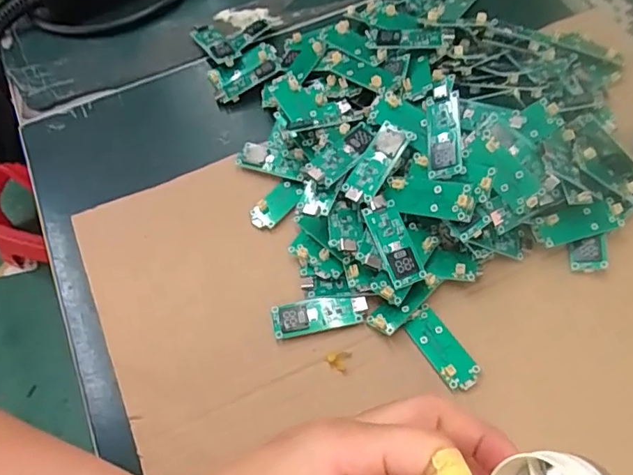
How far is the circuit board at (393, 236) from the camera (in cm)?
29.2
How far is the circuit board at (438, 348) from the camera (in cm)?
28.2
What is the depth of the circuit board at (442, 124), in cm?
29.4
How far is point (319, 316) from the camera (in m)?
0.288
